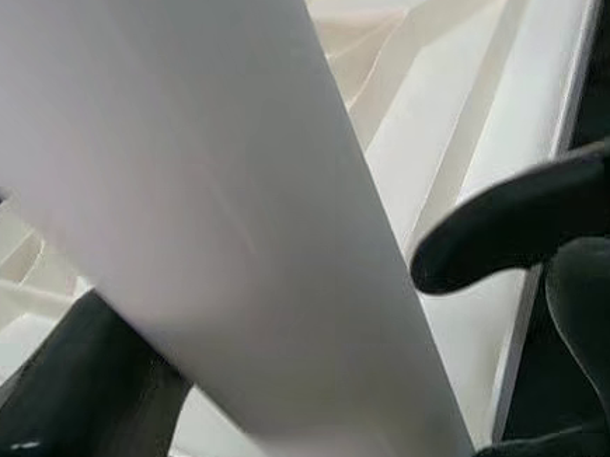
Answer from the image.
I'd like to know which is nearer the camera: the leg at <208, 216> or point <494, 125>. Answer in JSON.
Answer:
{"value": "leg at <208, 216>"}
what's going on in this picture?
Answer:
a smooth grey-white bar sits up close between black gripper fingers, with a white ribbed surface behind it.
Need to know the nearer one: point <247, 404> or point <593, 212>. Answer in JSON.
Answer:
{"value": "point <247, 404>"}
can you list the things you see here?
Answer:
a pale grey bar, black gripper fingers and a white ribbed panel.
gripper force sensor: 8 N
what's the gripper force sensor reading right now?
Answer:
it's reading 8 N.
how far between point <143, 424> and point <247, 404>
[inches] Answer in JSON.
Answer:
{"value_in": 0.6}
